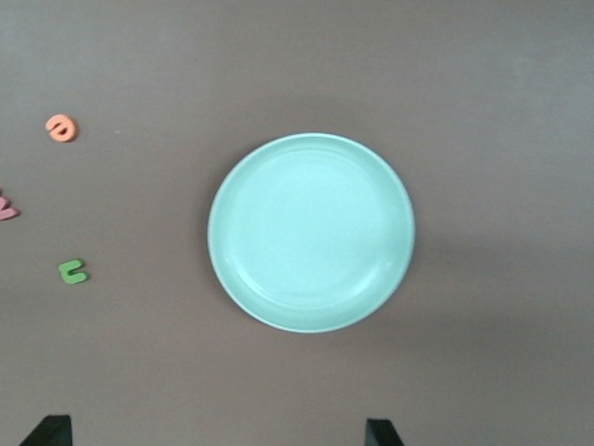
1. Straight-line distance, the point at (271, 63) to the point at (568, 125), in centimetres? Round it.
29 cm
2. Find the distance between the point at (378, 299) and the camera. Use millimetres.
505 mm
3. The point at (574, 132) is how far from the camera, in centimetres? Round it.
51 cm
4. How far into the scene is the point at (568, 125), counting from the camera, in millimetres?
509 mm
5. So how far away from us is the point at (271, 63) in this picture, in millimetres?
481 mm
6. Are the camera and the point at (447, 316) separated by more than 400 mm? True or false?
True
